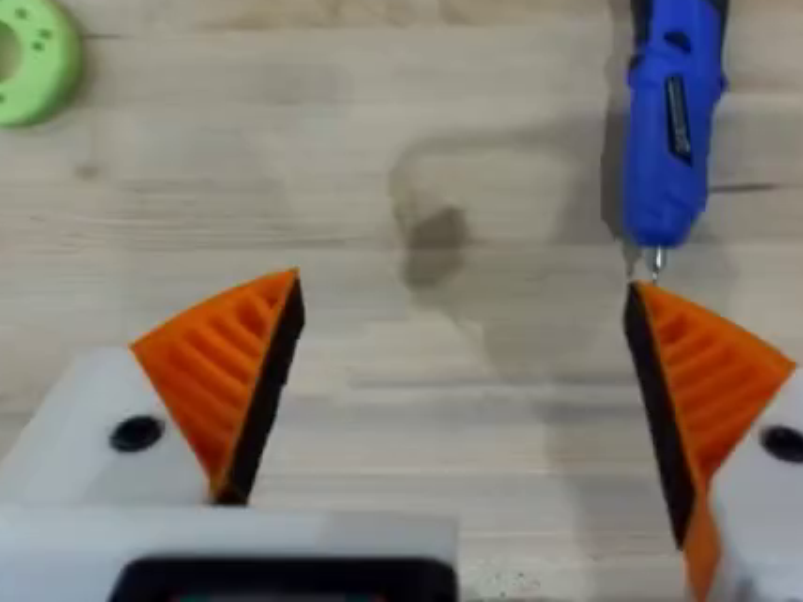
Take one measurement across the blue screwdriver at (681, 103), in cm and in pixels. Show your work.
Physical span ~ 4.6 cm
Opposite edges: (631, 101), (715, 105)
Apparent span = sqrt((715 - 631)**2 + (105 - 101)**2) = 84 px
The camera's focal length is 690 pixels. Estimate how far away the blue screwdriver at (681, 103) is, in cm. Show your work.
Distance from the camera = focal length * physical span / apparent span = 690 * 4.6 / 84 = 37.8 cm
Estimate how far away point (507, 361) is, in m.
0.43
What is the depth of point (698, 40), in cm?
37.4
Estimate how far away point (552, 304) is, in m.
0.43
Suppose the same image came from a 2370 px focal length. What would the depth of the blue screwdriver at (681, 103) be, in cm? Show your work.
Distance from the camera = focal length * physical span / apparent span = 2370 * 4.6 / 84 = 129.8 cm
